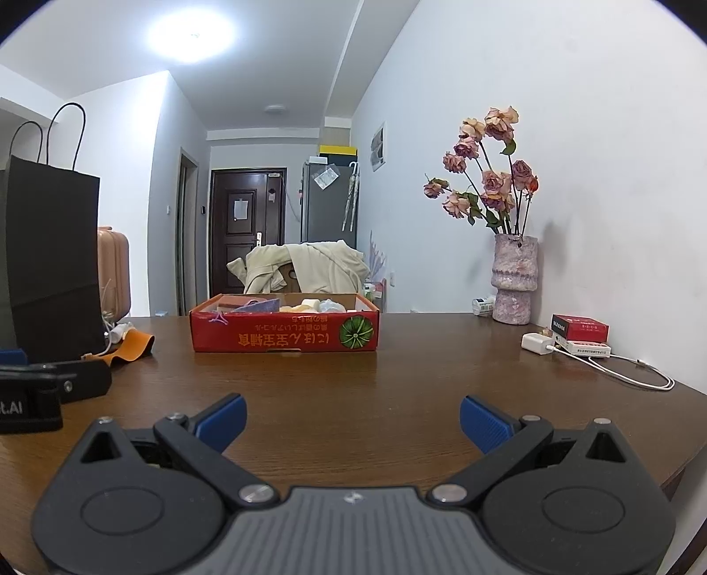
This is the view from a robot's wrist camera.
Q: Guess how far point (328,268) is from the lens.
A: The depth is 1.34 metres.
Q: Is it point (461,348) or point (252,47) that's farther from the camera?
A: I'd go with point (252,47).
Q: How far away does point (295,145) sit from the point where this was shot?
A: Somewhere near 4.37 metres.
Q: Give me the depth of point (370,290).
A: The camera is 2.25 metres from point (370,290).
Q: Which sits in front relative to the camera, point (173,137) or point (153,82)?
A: Point (153,82) is nearer the lens.
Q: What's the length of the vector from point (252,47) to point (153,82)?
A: About 1.03 metres.
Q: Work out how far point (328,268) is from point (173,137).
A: I'd say 2.75 metres.
